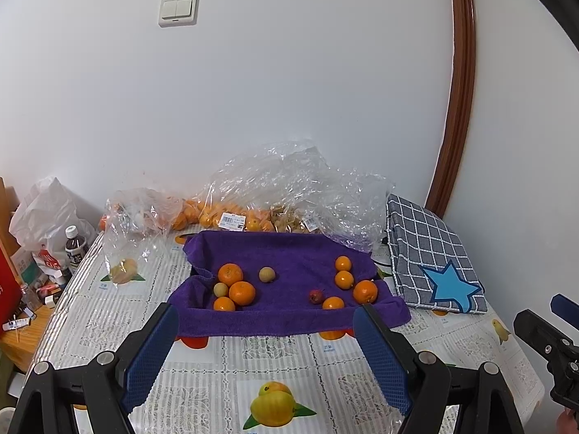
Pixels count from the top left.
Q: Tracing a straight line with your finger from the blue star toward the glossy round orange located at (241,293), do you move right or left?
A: left
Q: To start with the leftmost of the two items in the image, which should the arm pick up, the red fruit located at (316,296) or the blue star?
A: the red fruit
